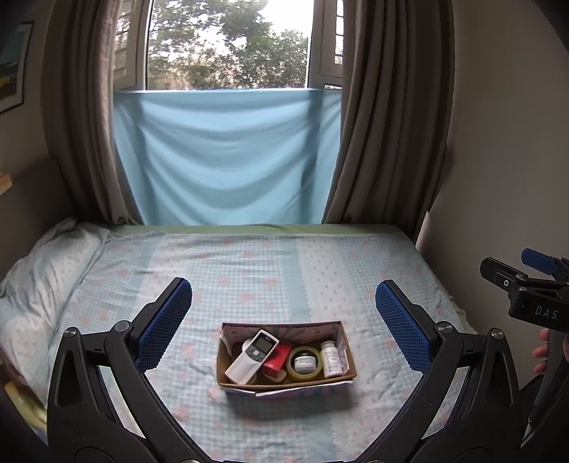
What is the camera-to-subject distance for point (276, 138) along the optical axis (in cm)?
92.9

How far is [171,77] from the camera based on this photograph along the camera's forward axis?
744mm

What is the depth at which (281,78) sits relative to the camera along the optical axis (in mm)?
806

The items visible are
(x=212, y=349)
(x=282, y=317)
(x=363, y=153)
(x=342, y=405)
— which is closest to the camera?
(x=342, y=405)

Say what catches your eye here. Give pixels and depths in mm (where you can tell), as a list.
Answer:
- blue cloth (227, 157): 966 mm
- tape roll (304, 363): 488 mm
- small open cardboard box (284, 384)
- white remote (250, 358): 470 mm
- bed (249, 271): 846 mm
- white pill bottle (330, 358): 492 mm

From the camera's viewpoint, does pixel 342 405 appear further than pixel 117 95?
No

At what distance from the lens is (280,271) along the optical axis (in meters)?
0.859

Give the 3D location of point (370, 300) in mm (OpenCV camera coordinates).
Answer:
(334, 271, 761)

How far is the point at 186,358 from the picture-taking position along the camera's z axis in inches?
20.05

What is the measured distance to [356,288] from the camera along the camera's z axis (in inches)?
31.88

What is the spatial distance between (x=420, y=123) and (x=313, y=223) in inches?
30.28

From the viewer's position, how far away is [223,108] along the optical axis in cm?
82.2

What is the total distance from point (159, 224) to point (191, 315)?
0.701 m

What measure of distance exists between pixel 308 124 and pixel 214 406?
42.87 inches

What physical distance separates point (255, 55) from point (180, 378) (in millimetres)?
1214

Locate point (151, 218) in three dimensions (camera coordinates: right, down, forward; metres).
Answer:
(-0.749, -0.065, 1.083)

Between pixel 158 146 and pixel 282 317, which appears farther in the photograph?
pixel 158 146

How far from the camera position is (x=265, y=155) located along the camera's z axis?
3.192 ft
